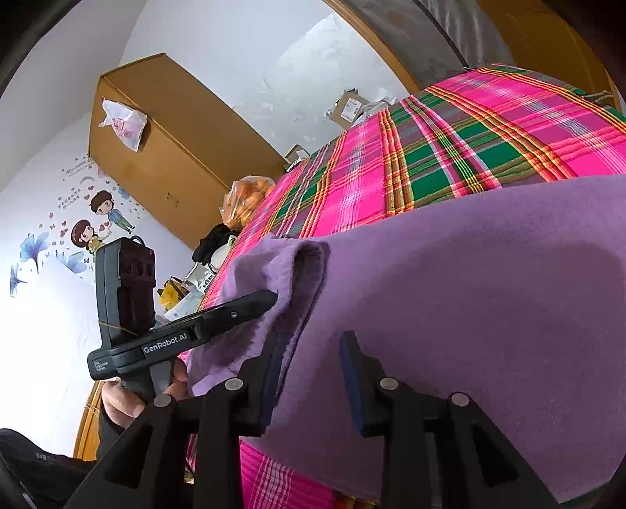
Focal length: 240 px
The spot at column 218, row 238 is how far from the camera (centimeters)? 104.2 cm
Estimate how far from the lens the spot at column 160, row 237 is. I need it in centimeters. 158.3 cm
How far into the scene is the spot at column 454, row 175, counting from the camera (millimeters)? 170 mm
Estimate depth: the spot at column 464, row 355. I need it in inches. 3.4 in
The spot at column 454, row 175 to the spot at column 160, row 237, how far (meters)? 1.924 m
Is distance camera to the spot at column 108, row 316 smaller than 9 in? yes
